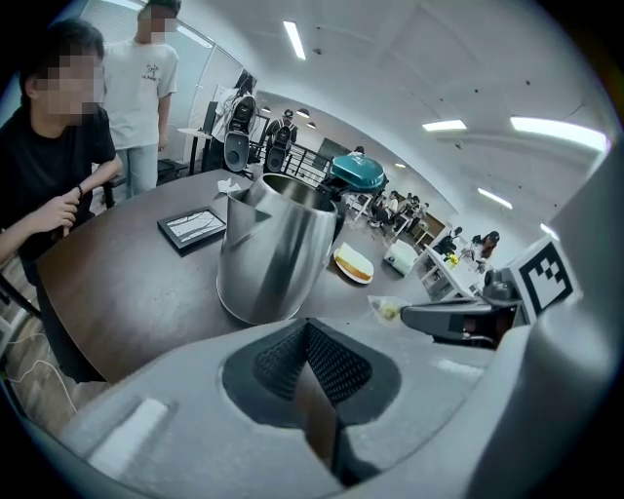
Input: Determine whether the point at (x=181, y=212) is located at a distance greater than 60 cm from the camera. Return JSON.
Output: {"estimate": false}
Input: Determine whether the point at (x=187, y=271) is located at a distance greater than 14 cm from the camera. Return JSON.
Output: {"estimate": true}
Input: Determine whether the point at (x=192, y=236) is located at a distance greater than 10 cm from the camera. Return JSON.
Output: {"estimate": true}
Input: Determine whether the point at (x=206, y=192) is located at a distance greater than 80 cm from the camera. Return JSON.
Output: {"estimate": false}
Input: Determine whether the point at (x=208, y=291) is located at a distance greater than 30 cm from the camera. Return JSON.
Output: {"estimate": false}
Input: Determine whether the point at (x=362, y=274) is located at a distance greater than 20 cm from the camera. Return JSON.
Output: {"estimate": true}
